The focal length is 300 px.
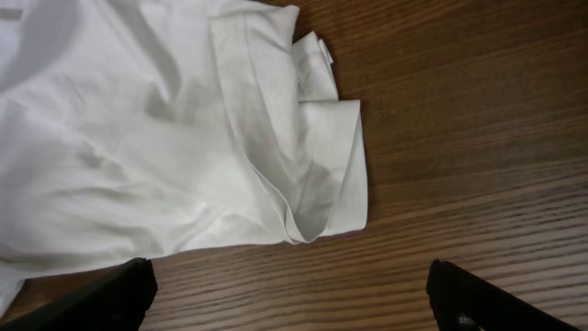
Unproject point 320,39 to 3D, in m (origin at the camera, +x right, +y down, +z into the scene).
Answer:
(0.020, -0.084, 0.201)

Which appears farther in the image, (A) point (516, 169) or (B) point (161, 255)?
(B) point (161, 255)

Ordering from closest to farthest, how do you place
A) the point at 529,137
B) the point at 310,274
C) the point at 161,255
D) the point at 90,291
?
1. the point at 90,291
2. the point at 529,137
3. the point at 310,274
4. the point at 161,255

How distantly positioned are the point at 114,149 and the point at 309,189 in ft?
0.536

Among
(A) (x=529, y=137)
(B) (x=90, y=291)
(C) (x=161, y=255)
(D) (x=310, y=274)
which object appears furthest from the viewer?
(C) (x=161, y=255)

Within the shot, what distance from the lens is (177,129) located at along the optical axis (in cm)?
23.0

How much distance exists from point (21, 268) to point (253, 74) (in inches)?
11.43

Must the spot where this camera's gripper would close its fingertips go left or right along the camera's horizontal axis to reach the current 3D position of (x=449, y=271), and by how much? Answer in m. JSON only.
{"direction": "right", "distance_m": 0.045}

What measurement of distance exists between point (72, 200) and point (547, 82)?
367mm

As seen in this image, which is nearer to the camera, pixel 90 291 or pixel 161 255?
pixel 90 291

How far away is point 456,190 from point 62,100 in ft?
1.030

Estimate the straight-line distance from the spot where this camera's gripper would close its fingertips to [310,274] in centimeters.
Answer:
14.3

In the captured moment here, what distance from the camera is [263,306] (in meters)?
0.240

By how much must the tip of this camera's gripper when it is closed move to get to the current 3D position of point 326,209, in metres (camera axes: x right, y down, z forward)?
(0.026, -0.002, 0.123)

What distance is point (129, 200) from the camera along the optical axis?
0.814ft

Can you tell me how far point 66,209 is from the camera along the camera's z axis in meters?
0.262

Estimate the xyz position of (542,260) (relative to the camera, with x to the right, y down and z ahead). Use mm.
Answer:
(167, 64, 197)

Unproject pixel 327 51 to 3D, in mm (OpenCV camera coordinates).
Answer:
(25, -77, 202)

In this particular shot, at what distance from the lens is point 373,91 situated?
20.1cm

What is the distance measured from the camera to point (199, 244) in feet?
0.793

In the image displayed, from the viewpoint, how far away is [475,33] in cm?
18.4

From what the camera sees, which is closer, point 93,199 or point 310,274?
point 310,274

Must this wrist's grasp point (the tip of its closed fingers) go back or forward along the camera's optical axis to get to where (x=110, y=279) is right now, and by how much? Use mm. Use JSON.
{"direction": "back", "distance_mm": 20}

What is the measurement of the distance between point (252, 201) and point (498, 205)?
0.171 metres

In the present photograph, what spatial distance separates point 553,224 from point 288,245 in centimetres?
17.8

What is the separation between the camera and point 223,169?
0.750 ft

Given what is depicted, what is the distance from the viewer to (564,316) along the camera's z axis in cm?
19.9
